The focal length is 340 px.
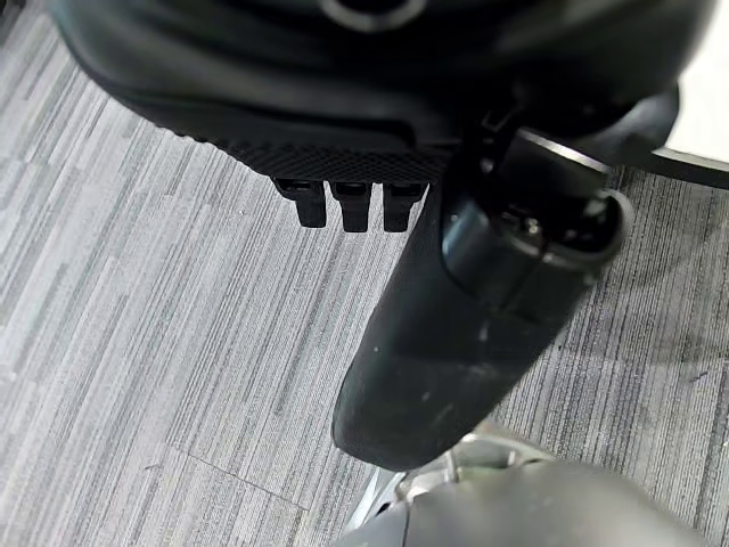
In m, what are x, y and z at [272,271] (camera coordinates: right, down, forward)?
(-0.214, -0.028, 0.683)

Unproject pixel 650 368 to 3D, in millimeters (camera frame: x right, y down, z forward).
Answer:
(404, 124, 518)

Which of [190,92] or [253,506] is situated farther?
[253,506]

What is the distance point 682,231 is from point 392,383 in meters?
0.670

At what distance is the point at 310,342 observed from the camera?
63.6 cm

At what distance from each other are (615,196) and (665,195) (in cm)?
67.4

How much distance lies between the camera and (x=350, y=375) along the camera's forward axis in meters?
0.104

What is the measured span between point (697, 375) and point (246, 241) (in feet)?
2.624

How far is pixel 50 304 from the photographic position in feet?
2.604

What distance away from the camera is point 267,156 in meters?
0.069

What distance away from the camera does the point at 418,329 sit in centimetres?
6.8

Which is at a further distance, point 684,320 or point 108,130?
point 108,130

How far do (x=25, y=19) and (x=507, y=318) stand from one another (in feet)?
5.856

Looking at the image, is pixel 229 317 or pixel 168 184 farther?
pixel 168 184

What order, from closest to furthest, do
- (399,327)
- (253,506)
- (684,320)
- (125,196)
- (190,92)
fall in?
(190,92), (399,327), (684,320), (253,506), (125,196)

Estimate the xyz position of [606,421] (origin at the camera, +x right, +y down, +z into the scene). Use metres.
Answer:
(0.336, 0.202, 0.516)

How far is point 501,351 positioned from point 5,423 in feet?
3.760

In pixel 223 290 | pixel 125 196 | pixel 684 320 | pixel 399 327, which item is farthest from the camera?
pixel 125 196

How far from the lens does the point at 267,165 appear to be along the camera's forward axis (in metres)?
0.075

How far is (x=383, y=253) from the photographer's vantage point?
2.100 feet

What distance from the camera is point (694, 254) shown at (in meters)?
0.535

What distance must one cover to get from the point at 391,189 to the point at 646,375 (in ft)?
1.918

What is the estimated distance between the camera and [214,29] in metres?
0.041
